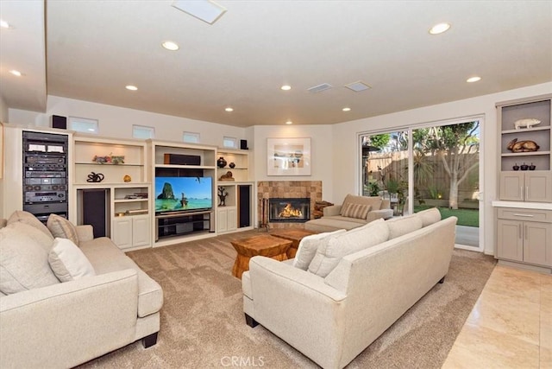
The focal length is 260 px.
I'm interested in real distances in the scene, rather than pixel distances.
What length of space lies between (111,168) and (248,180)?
9.65 feet

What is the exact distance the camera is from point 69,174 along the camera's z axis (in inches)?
158

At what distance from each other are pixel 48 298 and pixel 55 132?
3425 millimetres

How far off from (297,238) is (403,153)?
329cm

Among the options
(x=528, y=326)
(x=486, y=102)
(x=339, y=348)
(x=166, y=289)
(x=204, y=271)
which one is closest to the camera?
(x=339, y=348)

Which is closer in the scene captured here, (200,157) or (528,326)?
(528,326)

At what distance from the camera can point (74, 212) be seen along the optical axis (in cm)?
409

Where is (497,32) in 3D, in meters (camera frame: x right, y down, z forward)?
(2.02, -1.39, 2.41)

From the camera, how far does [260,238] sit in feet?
11.7

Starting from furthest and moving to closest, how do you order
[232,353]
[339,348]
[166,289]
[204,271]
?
[204,271] → [166,289] → [232,353] → [339,348]

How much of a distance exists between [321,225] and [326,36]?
3.16m

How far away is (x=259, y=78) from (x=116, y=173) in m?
3.34

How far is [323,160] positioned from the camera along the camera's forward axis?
6.53 m

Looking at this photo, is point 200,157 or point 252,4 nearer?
point 252,4

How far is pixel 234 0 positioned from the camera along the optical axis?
197 centimetres

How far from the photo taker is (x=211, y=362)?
5.87ft

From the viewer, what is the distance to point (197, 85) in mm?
3758

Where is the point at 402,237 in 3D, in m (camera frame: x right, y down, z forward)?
(0.96, 0.40, 2.01)

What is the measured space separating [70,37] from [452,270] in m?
5.08

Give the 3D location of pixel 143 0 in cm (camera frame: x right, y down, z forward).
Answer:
(-99, -137, 197)

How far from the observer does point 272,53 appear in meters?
2.80

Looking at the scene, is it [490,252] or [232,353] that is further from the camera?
[490,252]

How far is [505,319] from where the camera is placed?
7.70 ft
